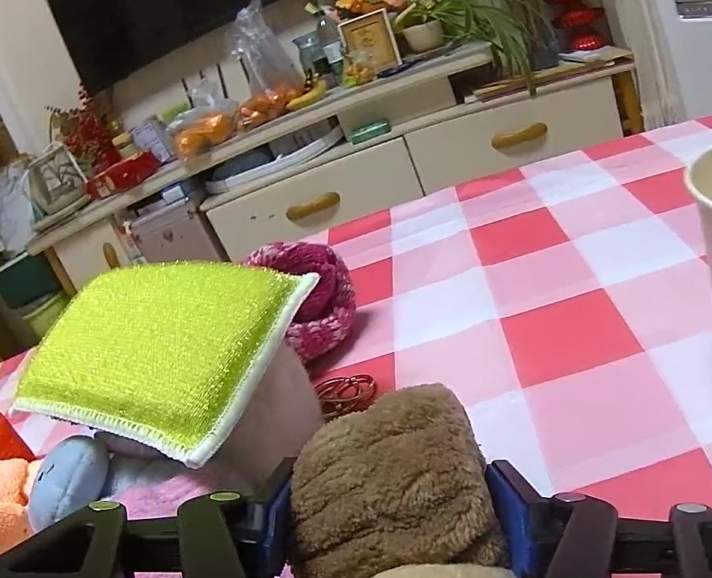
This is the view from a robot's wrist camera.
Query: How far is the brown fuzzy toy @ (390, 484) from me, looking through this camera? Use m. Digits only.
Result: 0.11
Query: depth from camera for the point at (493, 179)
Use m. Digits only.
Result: 0.44
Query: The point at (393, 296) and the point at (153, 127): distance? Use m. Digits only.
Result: 1.32
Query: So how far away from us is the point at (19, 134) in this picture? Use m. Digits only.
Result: 1.57
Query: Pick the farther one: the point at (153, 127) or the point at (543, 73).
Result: point at (153, 127)
